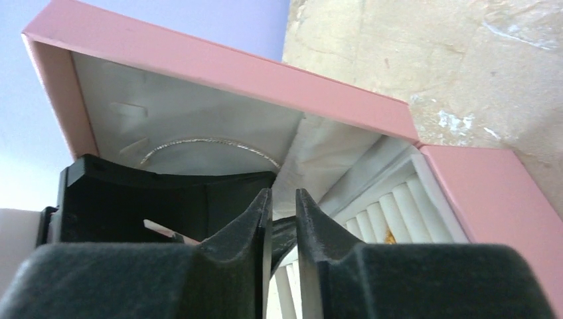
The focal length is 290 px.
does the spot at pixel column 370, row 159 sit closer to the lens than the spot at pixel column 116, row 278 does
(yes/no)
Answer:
no
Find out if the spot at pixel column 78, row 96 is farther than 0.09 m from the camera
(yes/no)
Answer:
yes
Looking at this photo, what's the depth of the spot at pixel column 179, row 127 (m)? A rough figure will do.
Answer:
0.17 m
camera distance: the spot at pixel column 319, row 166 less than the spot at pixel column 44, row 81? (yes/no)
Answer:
no
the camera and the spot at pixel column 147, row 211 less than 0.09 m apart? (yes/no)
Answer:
no
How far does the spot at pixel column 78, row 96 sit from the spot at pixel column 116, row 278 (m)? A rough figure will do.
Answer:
0.14 m
